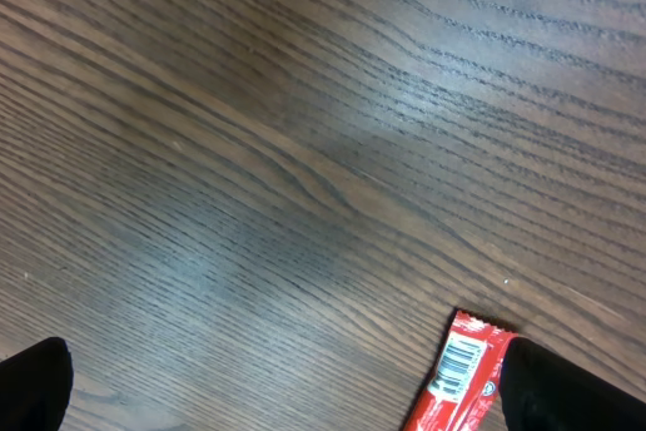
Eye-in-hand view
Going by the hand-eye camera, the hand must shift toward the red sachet down.
